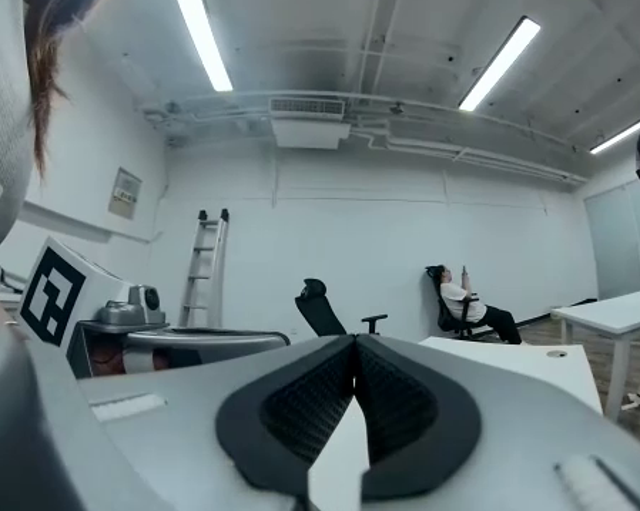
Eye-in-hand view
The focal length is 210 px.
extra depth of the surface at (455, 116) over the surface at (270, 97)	1 foot
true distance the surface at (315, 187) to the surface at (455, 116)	8 feet
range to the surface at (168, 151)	9 feet
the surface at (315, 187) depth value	9 feet
